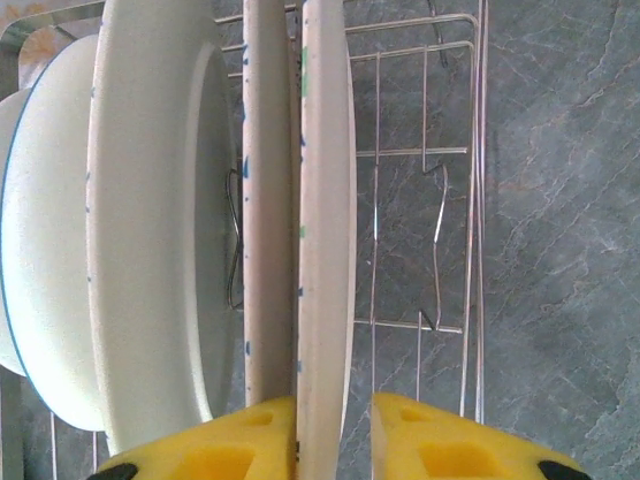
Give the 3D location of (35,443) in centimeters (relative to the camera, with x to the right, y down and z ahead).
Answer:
(-29.6, 21.2, 47.0)

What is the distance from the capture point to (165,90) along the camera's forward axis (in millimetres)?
124

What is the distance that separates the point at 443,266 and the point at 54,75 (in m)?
0.235

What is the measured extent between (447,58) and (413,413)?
10.55 inches

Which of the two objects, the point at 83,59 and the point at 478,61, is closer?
the point at 83,59

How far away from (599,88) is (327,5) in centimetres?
24.5

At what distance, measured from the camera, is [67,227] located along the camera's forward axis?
0.550 ft

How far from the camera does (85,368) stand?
179 millimetres

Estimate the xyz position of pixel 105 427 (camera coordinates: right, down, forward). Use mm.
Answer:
(-48, 42, 102)

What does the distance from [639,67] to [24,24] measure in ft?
1.234

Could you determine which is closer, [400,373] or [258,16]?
[258,16]

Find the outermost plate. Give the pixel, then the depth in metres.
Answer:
(324, 204), 0.075 metres

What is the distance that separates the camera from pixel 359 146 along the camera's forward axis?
1.041 feet

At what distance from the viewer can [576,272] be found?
0.868 ft

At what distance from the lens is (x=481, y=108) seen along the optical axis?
11.12 inches

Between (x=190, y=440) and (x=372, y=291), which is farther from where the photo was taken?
(x=372, y=291)

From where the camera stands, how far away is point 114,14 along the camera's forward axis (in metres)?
0.104

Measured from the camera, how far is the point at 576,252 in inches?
10.41
